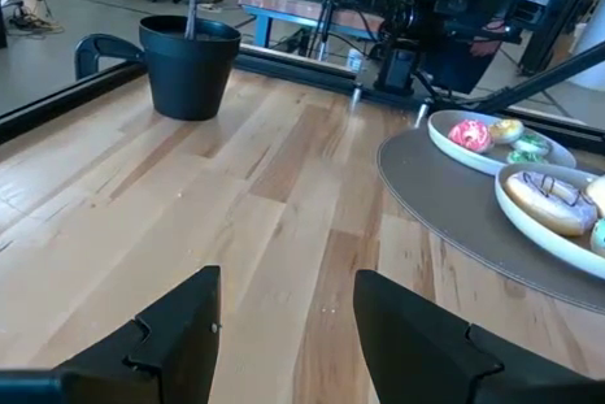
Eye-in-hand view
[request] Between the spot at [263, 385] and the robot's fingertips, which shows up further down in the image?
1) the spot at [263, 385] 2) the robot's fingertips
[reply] 1
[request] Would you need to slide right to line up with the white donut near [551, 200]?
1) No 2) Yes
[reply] 2
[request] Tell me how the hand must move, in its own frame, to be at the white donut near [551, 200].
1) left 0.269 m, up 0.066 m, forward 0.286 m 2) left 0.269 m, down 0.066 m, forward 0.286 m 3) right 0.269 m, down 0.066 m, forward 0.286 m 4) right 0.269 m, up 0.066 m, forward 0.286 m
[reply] 3
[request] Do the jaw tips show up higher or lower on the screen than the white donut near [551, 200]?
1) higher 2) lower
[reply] 2
